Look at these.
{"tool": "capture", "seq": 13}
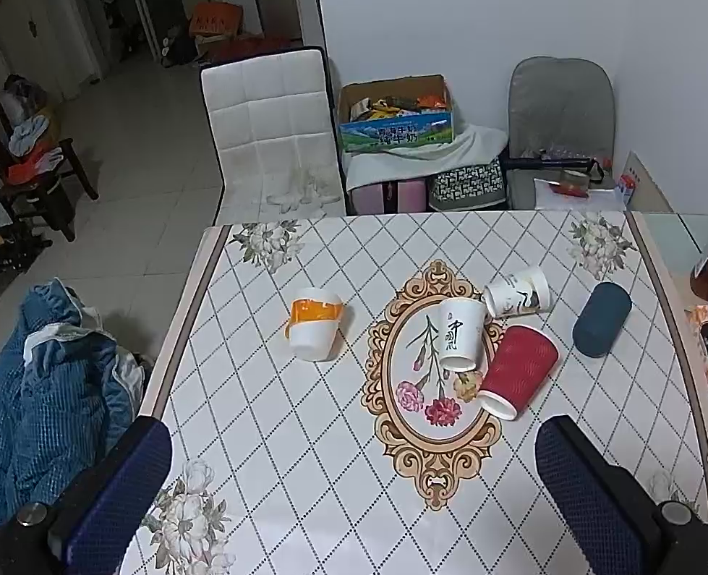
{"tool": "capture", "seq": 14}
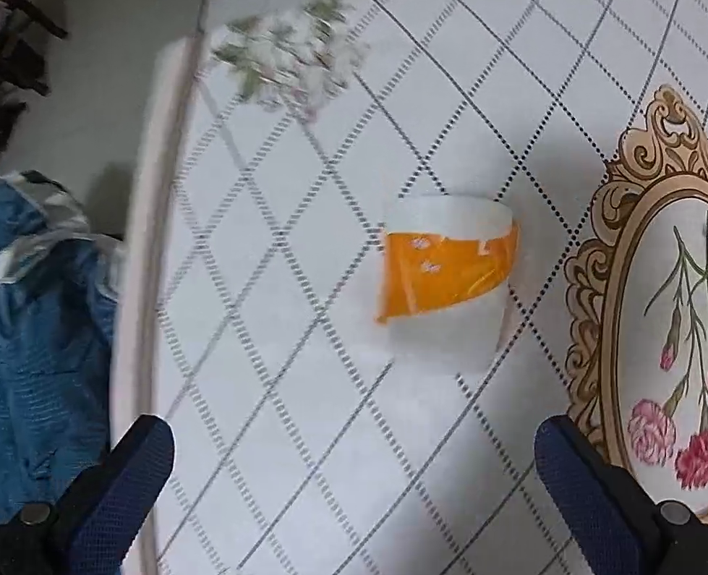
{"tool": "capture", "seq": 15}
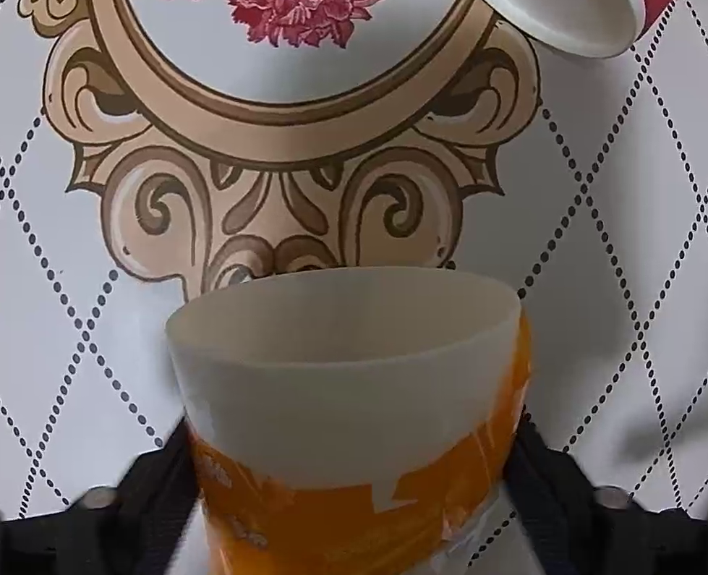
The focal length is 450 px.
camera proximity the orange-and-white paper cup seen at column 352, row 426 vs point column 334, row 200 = orange-and-white paper cup seen at column 352, row 426
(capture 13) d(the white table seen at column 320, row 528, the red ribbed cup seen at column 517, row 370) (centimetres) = 33
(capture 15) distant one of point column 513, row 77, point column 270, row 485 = point column 513, row 77
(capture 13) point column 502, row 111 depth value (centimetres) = 144
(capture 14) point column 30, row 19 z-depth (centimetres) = 144
